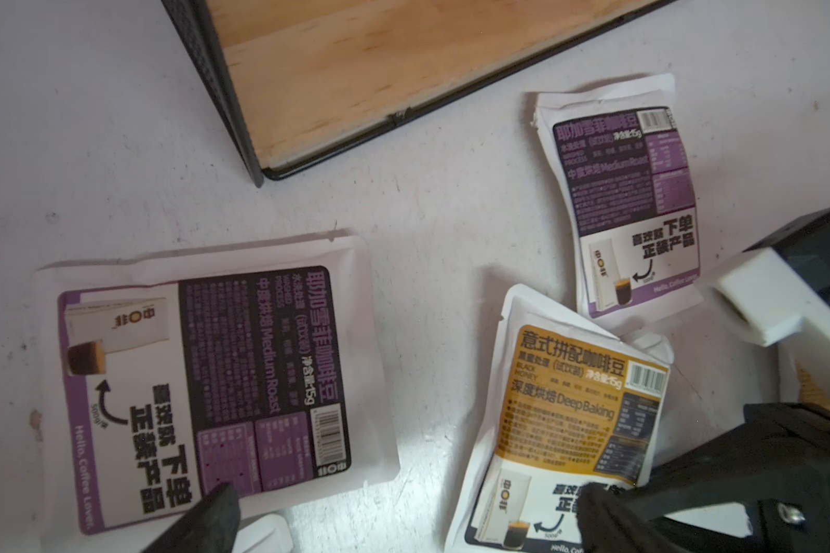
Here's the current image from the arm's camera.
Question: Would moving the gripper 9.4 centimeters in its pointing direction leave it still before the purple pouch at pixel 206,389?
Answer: No

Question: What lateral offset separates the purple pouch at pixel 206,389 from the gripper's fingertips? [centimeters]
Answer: left: 7.5

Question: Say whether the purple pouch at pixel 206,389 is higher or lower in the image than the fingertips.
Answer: Higher

